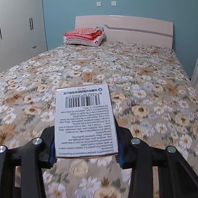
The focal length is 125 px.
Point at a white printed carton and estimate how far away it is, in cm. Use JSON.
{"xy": [85, 119], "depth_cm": 8.7}
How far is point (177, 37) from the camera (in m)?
1.49
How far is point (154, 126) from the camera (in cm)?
45.3
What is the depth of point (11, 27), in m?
1.75
